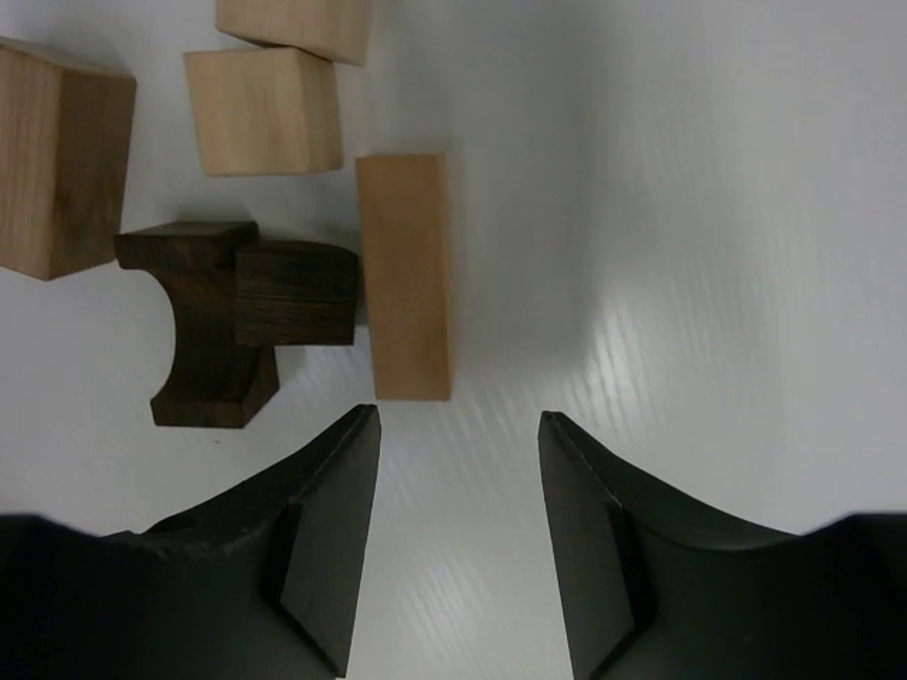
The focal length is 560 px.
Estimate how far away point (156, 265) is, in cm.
15.3
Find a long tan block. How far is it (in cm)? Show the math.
Pixel: (401, 187)
Edge pixels: (401, 156), (413, 400)
Size in pixels = √((413 - 401)² + (400 - 156)²) = 244 px
Physical size ≈ 7.3 cm
Depth = focal length × physical size / size in pixels = 560 × 7.3 / 244 = 16.8 cm
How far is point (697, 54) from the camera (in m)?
0.150
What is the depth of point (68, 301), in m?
0.190
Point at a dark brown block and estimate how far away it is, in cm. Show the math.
Pixel: (298, 284)
Edge pixels: (238, 293), (357, 293)
Size in pixels = 357 - 238 = 119 px
Physical size ≈ 3.4 cm
Depth = focal length × physical size / size in pixels = 560 × 3.4 / 119 = 16.0 cm
